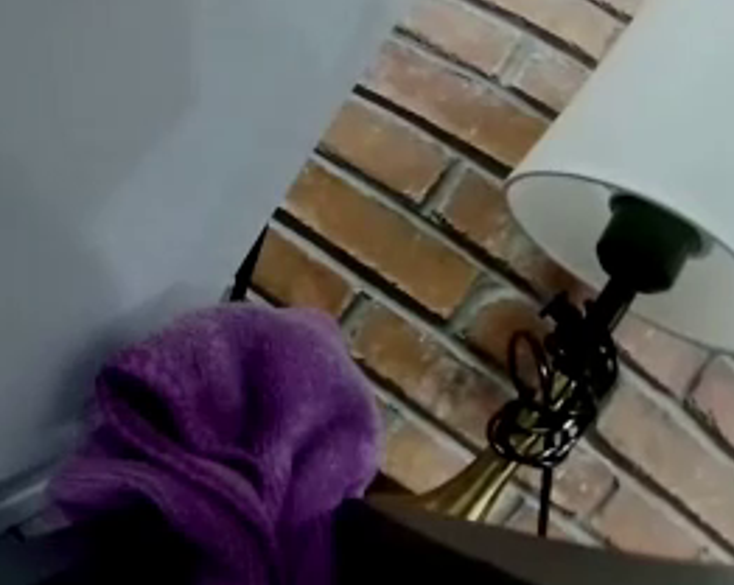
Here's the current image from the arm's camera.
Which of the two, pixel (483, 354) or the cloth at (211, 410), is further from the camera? pixel (483, 354)
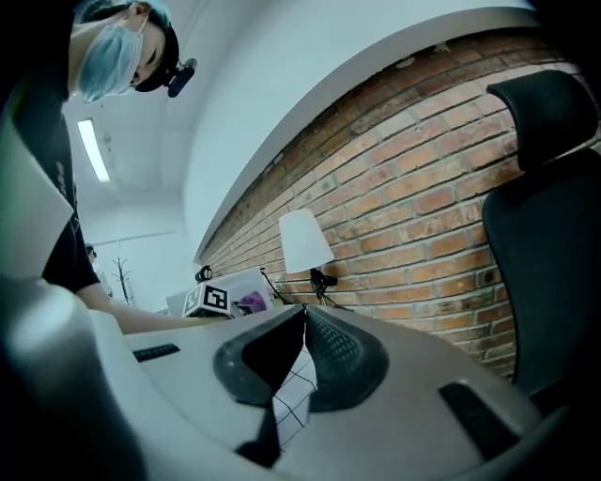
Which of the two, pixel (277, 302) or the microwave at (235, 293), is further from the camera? pixel (277, 302)
